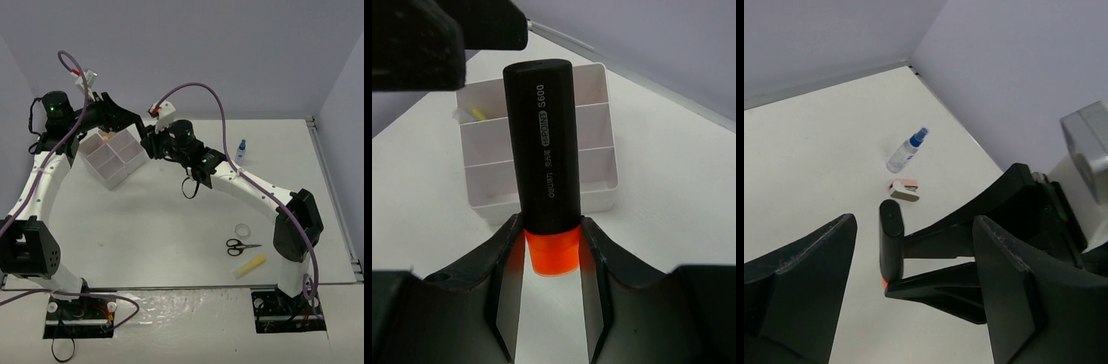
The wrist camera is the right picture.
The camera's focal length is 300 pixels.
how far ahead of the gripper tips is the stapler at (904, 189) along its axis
29 centimetres
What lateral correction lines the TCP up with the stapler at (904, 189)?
Left: 4 centimetres
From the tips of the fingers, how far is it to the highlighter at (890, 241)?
2 centimetres
